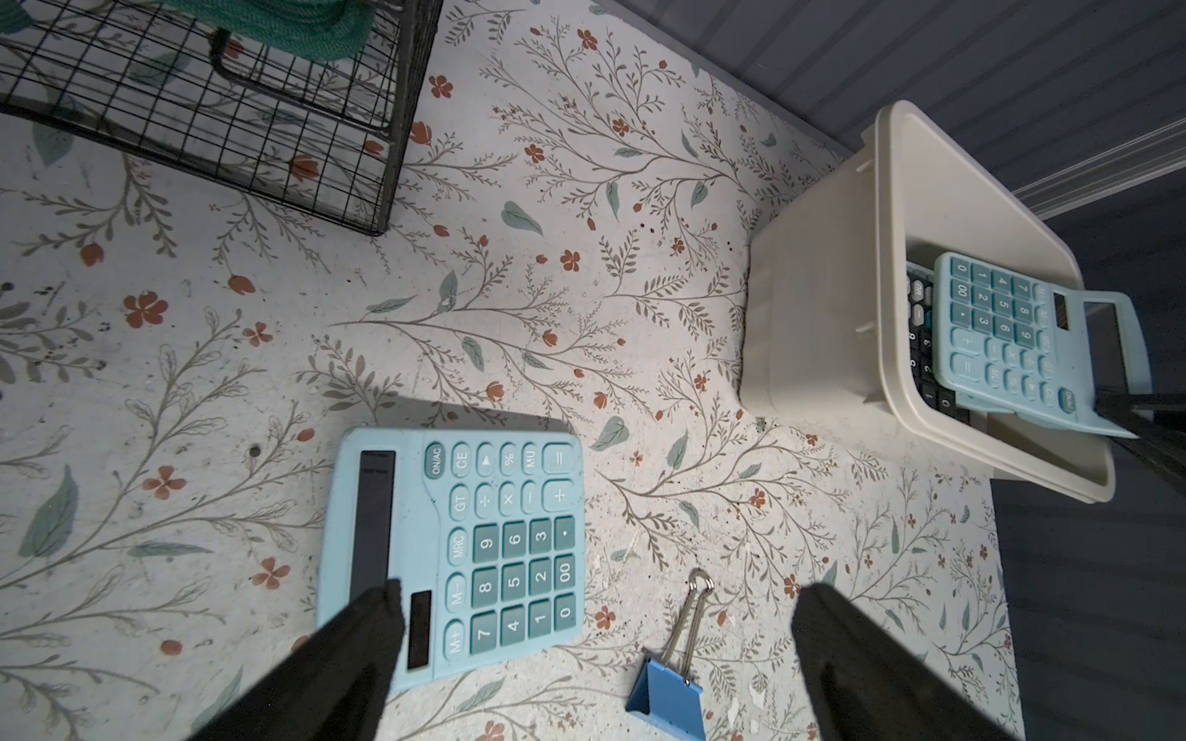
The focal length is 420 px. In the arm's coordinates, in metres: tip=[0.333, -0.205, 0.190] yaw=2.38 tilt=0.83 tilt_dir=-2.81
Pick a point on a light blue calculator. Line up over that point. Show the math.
Light blue calculator: at (454, 513)
Where the gripper would land: (467, 534)
Error right in the picture ≈ -0.007 m
Error up in the picture ≈ 0.010 m
Picture right, in the arm's axes = (cos(yaw), sin(yaw)) = (cos(2.38), sin(2.38)) = (-0.724, 0.690)
Picture up, in the arm's axes = (-sin(yaw), cos(yaw)) = (-0.690, -0.724)
Move = error right × picture right + error up × picture up = -0.007 × (-0.724, 0.690) + 0.010 × (-0.690, -0.724) = (-0.002, -0.012) m
New position = tip + move = (0.333, -0.205) + (-0.002, -0.012) = (0.331, -0.217) m
Distance to move = √((-0.002)² + (-0.012)²) = 0.012 m
Already lined up (within 0.02 m)? 0.012 < 0.02, so yes
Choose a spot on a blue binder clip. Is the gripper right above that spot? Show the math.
Blue binder clip: at (664, 696)
Where the gripper would land: (467, 534)
Error right in the picture ≈ 0.134 m
Error up in the picture ≈ -0.100 m
Picture right, in the arm's axes = (cos(yaw), sin(yaw)) = (cos(2.38), sin(2.38)) = (-0.724, 0.690)
Picture up, in the arm's axes = (-sin(yaw), cos(yaw)) = (-0.690, -0.724)
Move = error right × picture right + error up × picture up = 0.134 × (-0.724, 0.690) + (-0.100) × (-0.690, -0.724) = (-0.028, 0.165) m
New position = tip + move = (0.333, -0.205) + (-0.028, 0.165) = (0.305, -0.040) m
Distance to move = √((-0.028)² + 0.165²) = 0.167 m
Lined up (within 0.02 m)? 0.167 ≥ 0.02, so no
